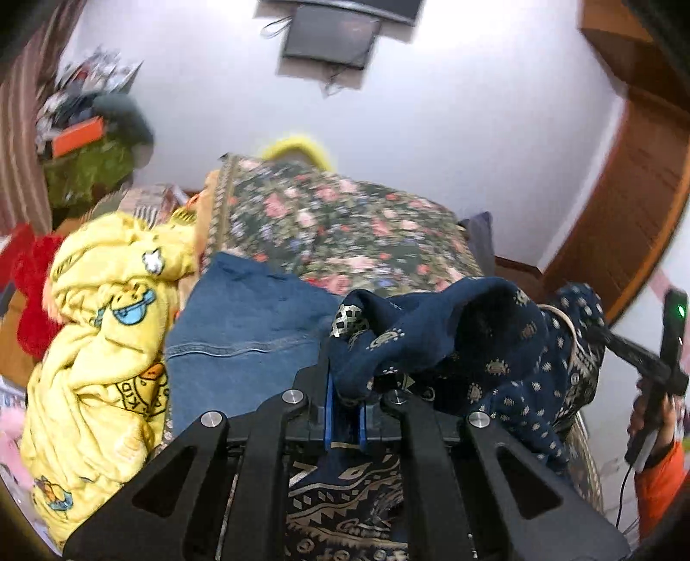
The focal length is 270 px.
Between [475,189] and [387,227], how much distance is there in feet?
3.722

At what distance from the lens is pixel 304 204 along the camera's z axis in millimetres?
562

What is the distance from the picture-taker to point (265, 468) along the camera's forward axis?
1.89 inches

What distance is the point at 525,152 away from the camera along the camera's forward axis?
1.235m

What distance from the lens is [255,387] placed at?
0.230 metres

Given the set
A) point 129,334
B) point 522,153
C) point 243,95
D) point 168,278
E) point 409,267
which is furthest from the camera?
point 522,153

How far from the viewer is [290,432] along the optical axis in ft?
0.213

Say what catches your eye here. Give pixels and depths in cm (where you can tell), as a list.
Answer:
- dark green floral bedspread [345,225]: 59.7 cm
- red fabric [32,297]
- crumpled yellow cartoon-print garment [99,345]

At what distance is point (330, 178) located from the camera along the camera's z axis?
658mm

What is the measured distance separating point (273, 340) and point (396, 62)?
1317mm

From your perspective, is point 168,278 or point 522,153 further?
point 522,153

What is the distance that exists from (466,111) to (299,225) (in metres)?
1.215

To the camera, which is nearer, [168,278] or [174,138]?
[168,278]

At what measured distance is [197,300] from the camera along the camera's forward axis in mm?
284

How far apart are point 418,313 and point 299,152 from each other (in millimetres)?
1332

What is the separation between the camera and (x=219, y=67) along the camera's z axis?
0.872m

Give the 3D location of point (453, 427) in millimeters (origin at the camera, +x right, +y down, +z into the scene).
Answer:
(33, 45, 66)

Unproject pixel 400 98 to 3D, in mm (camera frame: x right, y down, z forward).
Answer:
(270, -882, 1071)
